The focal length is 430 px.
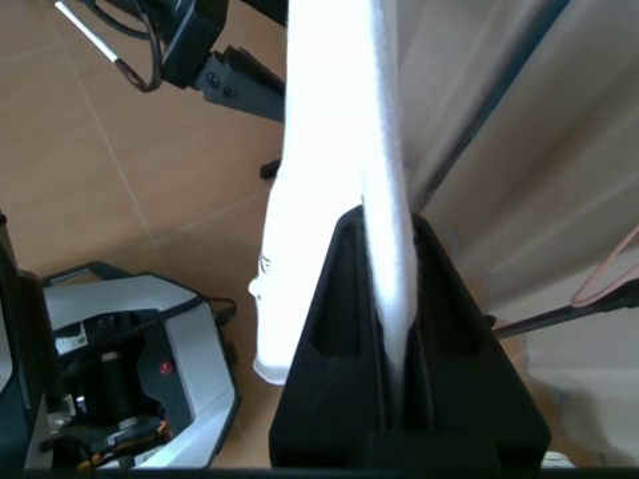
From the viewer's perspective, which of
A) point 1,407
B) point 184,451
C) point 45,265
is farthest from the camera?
point 45,265

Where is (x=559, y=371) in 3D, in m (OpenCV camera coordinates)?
(0.674, 0.372, 1.148)

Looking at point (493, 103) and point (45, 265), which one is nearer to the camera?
point (493, 103)

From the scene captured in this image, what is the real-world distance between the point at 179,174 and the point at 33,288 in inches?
37.45

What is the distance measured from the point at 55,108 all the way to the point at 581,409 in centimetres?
185.6

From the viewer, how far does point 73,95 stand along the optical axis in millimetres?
1465

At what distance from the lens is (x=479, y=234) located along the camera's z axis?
1.240 metres

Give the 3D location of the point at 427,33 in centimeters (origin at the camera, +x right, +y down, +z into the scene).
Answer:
(26.2, -49.5, 101.2)

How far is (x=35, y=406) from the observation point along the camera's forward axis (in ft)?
1.292

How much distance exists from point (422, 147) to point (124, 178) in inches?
36.76

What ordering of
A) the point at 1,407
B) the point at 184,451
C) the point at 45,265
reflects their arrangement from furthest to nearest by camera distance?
the point at 45,265 > the point at 184,451 > the point at 1,407

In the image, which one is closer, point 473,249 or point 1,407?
point 1,407

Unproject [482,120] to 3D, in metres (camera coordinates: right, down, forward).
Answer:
(0.380, -0.277, 0.971)

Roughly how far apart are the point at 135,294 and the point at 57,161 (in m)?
0.669

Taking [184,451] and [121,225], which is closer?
[184,451]

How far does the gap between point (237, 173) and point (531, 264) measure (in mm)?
935

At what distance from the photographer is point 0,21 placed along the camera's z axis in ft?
5.049

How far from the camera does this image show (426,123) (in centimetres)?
124.2

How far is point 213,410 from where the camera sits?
934 mm

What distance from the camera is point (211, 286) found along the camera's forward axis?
1.297m

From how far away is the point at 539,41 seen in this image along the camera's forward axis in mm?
730

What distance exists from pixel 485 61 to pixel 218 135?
35.76 inches

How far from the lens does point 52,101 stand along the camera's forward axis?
1449 millimetres
